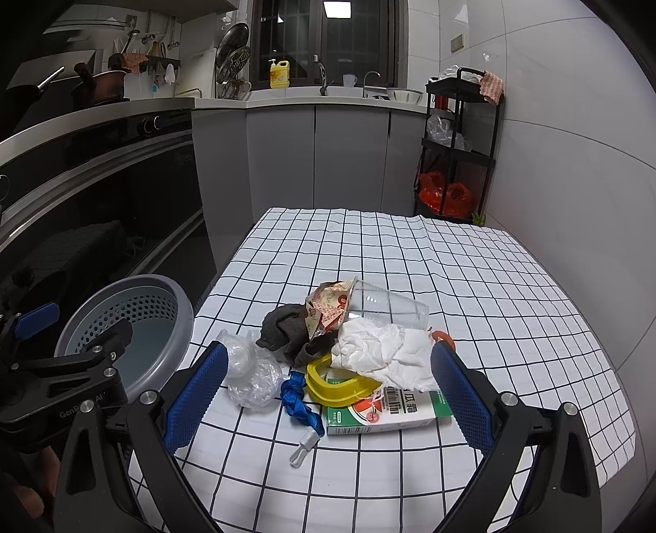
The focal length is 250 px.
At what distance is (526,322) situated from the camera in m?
0.31

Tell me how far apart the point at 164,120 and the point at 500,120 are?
1129 millimetres

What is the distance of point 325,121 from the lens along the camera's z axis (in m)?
1.04

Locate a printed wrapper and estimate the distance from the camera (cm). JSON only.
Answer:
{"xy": [330, 306], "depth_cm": 26.2}

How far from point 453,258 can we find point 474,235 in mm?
168

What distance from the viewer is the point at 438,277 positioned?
404mm

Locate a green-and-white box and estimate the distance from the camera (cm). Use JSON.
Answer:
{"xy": [386, 412], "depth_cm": 19.8}

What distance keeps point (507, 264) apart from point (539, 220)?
27.5 cm

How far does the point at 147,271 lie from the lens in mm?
547

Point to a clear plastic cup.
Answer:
(390, 306)

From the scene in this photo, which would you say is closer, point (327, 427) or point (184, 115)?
point (327, 427)

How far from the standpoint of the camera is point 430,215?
3.313 feet

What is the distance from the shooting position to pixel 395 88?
3.391ft

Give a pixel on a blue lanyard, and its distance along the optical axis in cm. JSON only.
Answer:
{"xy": [299, 402], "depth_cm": 20.5}

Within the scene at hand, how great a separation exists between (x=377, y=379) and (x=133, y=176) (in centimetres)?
66.3

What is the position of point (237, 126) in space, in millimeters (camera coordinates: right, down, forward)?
(-428, -709, 957)

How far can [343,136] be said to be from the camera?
1.07 m

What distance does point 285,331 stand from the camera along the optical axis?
0.25m

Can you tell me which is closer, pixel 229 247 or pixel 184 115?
pixel 184 115

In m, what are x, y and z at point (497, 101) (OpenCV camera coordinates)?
(0.589, -0.625, 0.567)

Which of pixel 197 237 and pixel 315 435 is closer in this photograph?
pixel 315 435

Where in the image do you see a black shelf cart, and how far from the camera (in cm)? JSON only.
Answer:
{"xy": [473, 157], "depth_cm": 74.5}

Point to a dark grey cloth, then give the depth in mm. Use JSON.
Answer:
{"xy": [287, 328], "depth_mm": 249}
